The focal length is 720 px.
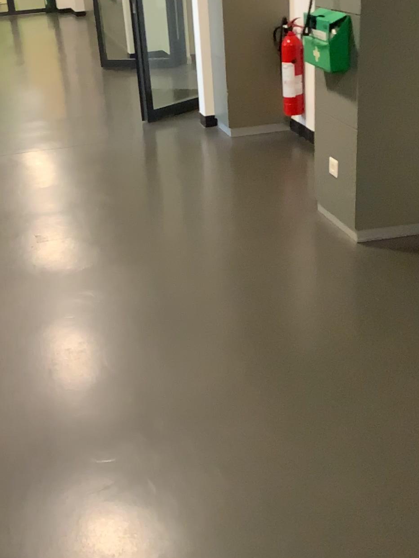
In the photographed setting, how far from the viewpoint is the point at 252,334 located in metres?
2.84

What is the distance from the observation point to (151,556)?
189 cm

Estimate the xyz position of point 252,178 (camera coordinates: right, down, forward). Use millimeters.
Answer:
(267, -625, 4434)

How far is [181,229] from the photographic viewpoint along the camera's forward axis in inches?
150

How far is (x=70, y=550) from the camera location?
1.93 metres

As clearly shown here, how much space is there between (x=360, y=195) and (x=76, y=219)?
1.60 metres

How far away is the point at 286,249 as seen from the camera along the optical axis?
350cm

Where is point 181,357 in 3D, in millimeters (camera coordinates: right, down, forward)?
(-106, 295, 2723)

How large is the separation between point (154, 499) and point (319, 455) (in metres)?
0.51

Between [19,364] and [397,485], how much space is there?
145 cm

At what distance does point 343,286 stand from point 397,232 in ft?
1.89

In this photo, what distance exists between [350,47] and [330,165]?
679 mm

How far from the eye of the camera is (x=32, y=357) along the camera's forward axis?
278 centimetres

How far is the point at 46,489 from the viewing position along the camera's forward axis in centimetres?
214

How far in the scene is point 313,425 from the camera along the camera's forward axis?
2.32 metres

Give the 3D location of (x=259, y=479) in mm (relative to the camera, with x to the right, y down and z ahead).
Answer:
(143, 576, 2117)

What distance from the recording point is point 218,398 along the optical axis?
248cm

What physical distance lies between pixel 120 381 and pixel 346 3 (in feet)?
6.41
